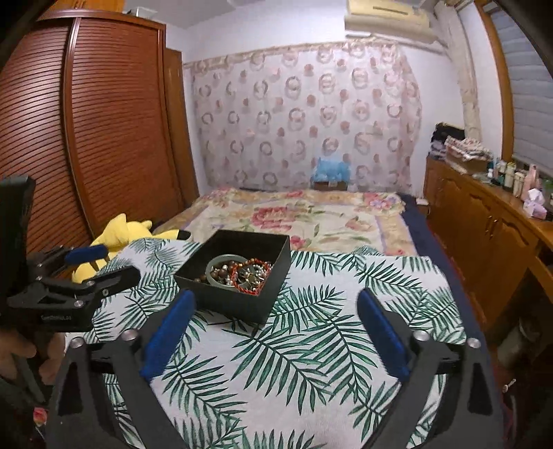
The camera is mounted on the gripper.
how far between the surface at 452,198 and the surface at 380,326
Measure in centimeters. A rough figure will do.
roughly 175 centimeters
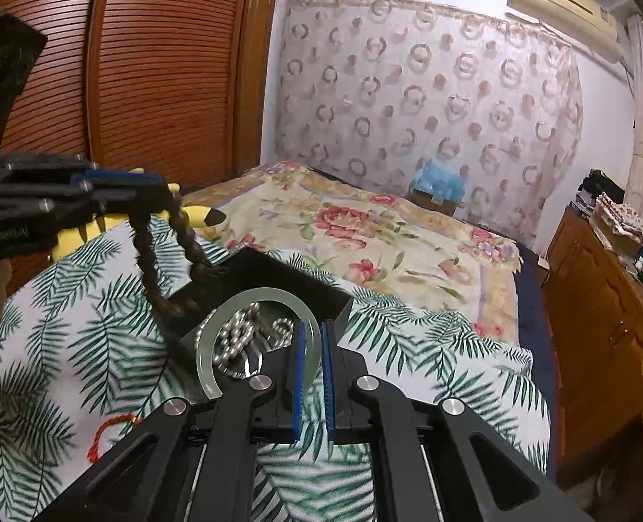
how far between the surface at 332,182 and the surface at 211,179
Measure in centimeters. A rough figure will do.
roughly 61 centimeters
